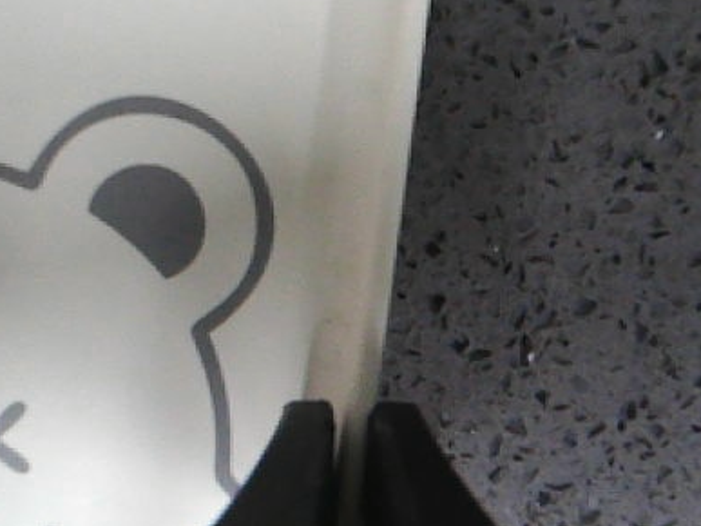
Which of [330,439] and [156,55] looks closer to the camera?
[330,439]

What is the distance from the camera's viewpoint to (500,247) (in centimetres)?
13.6

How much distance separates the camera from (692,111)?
5.27 inches

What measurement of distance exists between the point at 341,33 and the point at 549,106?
3.3 centimetres

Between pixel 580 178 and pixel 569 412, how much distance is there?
3.5 cm

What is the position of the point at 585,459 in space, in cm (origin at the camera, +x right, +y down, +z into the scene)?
(3.6, 3.0, 13.7)

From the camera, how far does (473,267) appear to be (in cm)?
13.6

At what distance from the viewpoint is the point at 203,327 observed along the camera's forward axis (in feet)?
0.442

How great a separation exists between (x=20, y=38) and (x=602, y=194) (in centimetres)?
8.9

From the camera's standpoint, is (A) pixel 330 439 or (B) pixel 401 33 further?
(B) pixel 401 33

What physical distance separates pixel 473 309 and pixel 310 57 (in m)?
0.045

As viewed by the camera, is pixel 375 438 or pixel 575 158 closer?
pixel 375 438

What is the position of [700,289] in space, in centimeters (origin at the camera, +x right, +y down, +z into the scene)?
(5.2, 0.4, 13.5)

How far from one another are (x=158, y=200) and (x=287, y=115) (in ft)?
0.075

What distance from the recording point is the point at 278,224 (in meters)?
0.134

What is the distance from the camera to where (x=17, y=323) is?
13.4 centimetres

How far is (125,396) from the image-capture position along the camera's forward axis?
135 mm

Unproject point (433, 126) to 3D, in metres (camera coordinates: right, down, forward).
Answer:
(0.013, -0.021, 0.134)

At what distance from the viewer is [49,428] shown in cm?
13.5

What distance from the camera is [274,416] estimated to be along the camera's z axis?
0.136 meters
